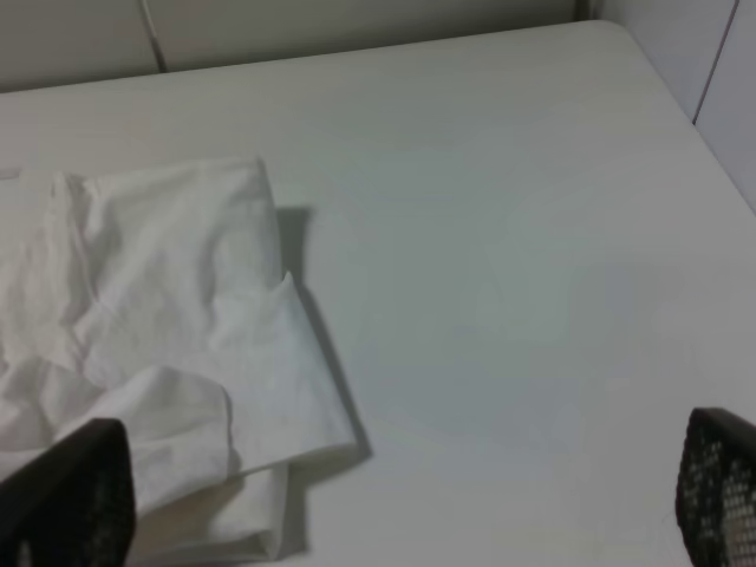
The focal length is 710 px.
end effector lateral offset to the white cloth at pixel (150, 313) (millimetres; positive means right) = -147
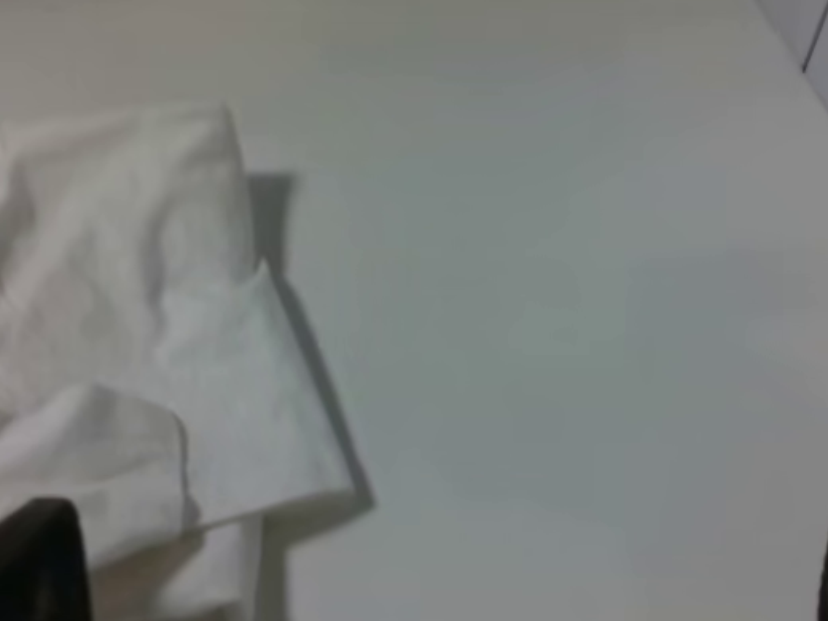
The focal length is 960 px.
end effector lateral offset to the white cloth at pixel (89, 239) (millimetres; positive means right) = -163
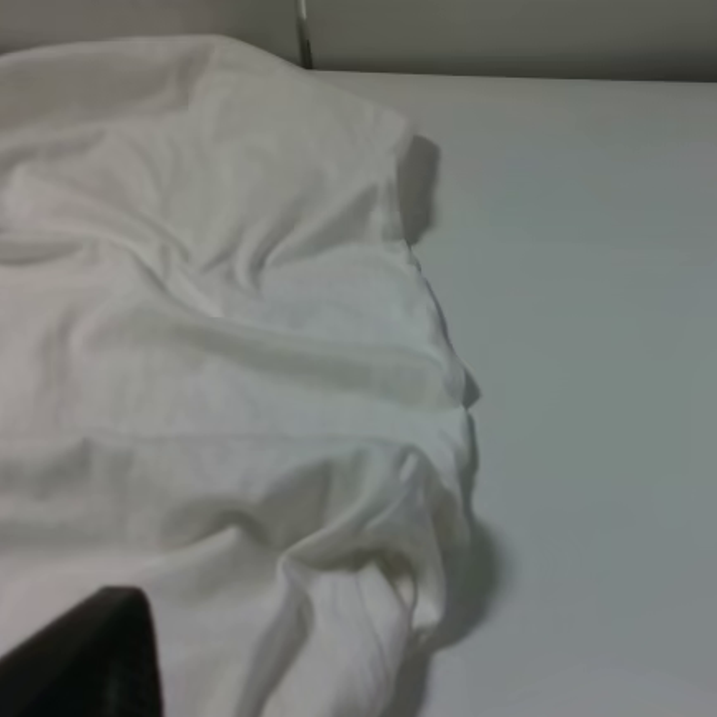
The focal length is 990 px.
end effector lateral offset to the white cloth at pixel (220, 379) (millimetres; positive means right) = -136
